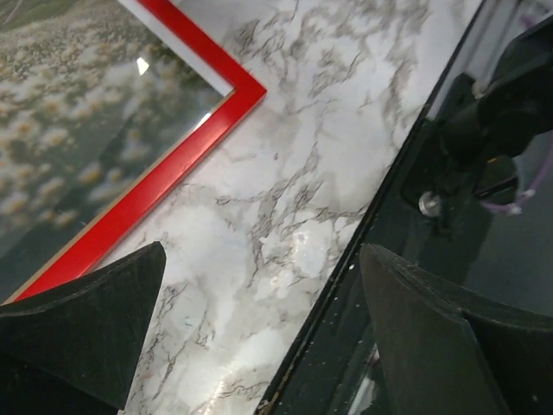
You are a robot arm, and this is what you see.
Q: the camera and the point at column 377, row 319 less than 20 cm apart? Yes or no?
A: yes
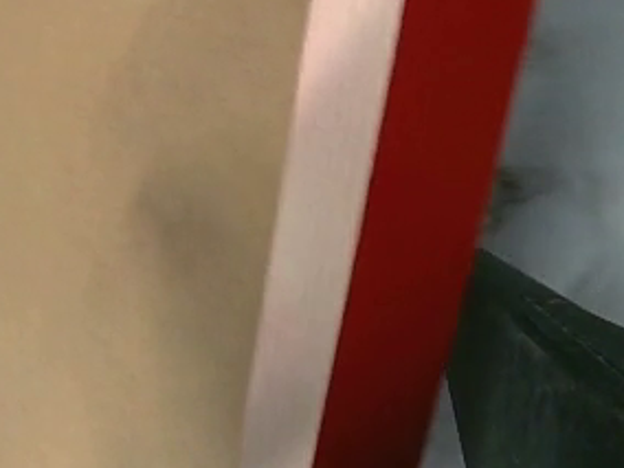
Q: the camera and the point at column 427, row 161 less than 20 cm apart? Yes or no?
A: yes
